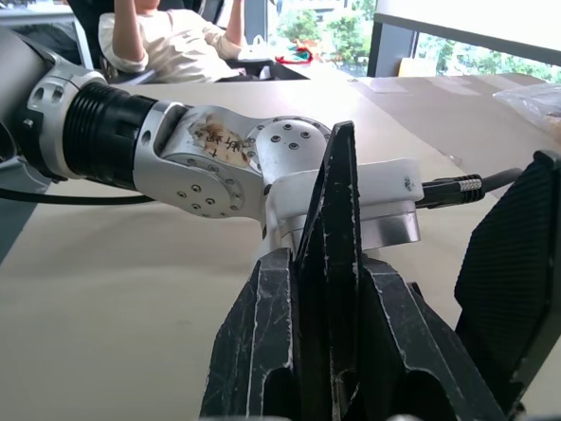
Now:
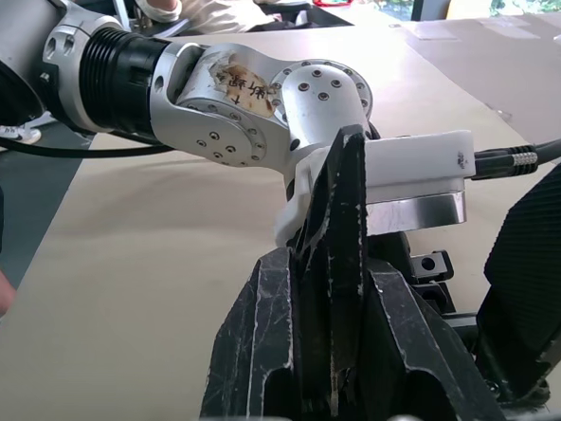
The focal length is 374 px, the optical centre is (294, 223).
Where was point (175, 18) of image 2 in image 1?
[142, 69]
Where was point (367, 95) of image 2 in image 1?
hidden
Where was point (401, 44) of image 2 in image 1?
[359, 96]
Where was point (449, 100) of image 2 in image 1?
[405, 147]
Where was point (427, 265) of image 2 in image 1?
hidden
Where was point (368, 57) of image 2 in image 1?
[329, 107]
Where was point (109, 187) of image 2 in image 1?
[69, 228]
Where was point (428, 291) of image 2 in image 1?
hidden
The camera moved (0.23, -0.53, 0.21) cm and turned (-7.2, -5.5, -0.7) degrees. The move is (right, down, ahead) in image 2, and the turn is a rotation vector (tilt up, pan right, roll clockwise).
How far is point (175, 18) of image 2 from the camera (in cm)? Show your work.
Same point in image 1: (142, 69)
Lens distortion: small
Without the rotation = (142, 69) rotated by (7.2, 5.5, 0.7) degrees = (177, 16)
Shift in x = 177 − 175 = 2 px, too small to triangulate
Depth ≈ 125.2 cm
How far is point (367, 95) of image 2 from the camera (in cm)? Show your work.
Same point in image 1: hidden, so can't triangulate
Depth ≈ 19.7 cm
